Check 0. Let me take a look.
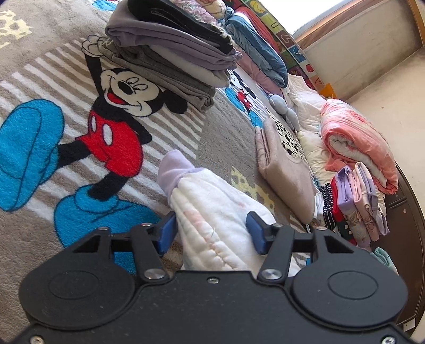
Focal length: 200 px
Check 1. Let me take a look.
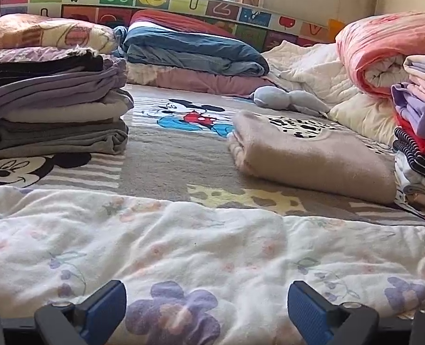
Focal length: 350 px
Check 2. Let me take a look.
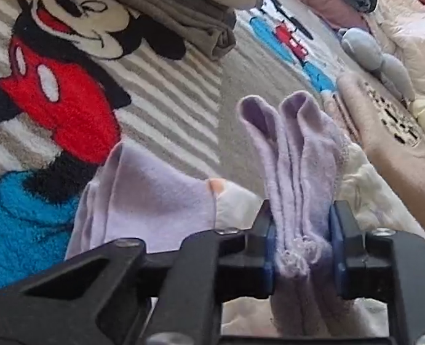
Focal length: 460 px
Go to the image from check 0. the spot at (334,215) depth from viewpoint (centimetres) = 50.4
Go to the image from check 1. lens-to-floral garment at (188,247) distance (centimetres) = 23.2
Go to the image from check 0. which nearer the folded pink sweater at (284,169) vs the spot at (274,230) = spot at (274,230)
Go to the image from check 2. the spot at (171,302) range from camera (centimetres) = 7.9
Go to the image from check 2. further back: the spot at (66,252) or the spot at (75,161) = spot at (75,161)
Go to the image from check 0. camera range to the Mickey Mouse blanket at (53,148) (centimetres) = 14.8
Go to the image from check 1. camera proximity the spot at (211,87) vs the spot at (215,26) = spot at (211,87)
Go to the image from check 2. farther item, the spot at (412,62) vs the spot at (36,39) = spot at (412,62)
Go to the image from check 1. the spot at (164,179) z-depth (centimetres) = 42.7
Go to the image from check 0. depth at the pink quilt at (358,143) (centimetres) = 80.1
